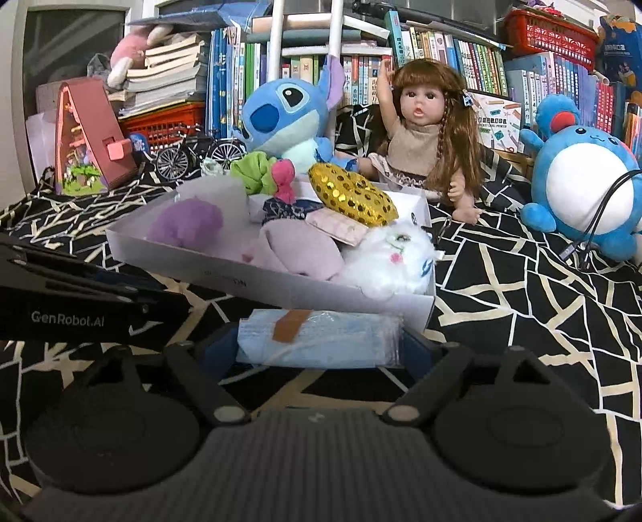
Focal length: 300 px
(1) What distance is there between the pale blue plastic packet at column 321, row 338 and the surface at column 460, row 203, in millimetres?
Solution: 326 mm
(2) Could you tell me how far apart the surface at column 337, row 100 and the surface at column 523, row 115 really are, in millimetres?
Solution: 351 mm
(3) Camera-wise, the pale blue plastic packet at column 321, row 338 or the surface at column 454, row 253, which is closer?
Solution: The pale blue plastic packet at column 321, row 338
(4) If I'm looking through this camera, how far away is the surface at column 523, row 115, in millimetres?
Solution: 413 mm
(5) Depth of the surface at column 555, row 219 from the viewer, in millimetres?
Solution: 339 mm
(6) What is the distance between the camera and the surface at column 366, row 349, in millimetres?
Solution: 141 mm
